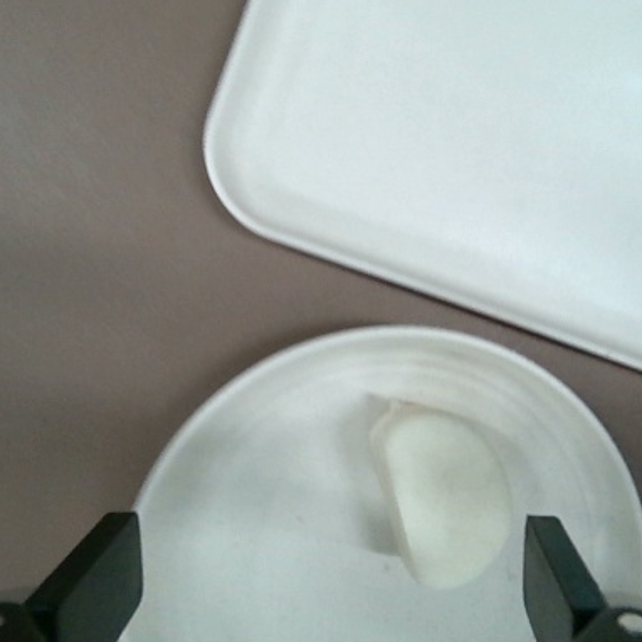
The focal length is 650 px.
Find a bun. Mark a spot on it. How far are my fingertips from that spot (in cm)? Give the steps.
Where the fingertips would meet: pixel (332, 554), depth ~ 16.4 cm
Bun: pixel (441, 489), depth ~ 22.3 cm
Forward = object depth - fingertip depth = 22.3 - 16.4 = 5.9 cm
Right of the fingertips ~ 3.4 cm
Down from the fingertips ~ 0.0 cm
Total distance = sqrt(forward**2 + right**2 + down**2) = sqrt(5.9**2 + 3.4**2 + 0.0**2) = 6.8 cm
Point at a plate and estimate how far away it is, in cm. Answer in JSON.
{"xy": [249, 570], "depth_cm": 25.0}
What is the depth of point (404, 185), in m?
0.252
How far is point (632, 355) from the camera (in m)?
0.268
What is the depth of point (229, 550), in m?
0.248
